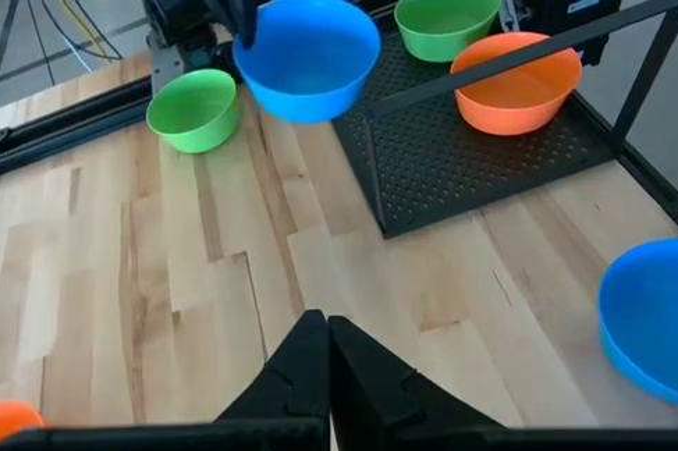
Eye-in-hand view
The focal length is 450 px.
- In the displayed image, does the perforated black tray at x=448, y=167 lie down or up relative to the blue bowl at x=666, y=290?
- Up
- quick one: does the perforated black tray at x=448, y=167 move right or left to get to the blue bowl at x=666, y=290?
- Right
